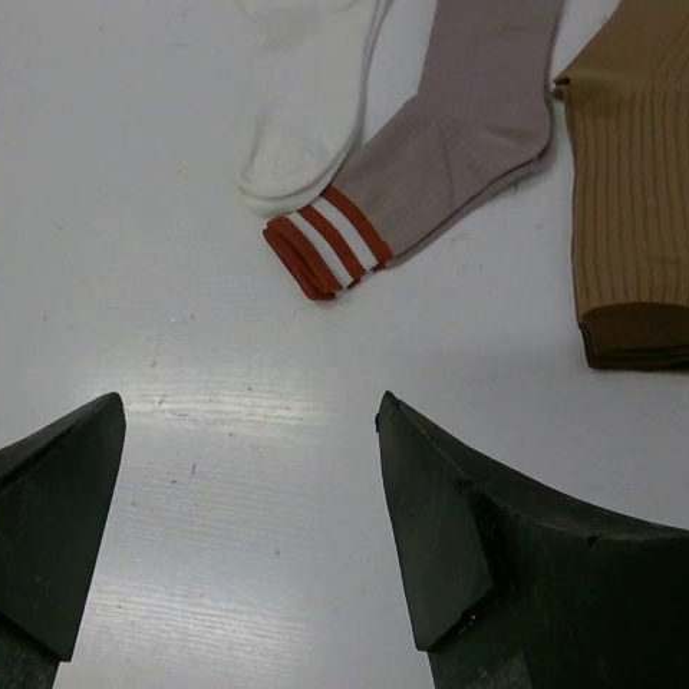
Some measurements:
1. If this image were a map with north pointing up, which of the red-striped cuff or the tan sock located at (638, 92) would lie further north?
the tan sock
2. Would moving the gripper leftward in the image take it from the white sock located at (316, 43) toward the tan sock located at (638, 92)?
no
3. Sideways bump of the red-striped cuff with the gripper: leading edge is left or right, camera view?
right
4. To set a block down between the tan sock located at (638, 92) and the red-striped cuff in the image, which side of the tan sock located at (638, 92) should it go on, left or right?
left
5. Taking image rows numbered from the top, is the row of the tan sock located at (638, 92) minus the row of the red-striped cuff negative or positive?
negative
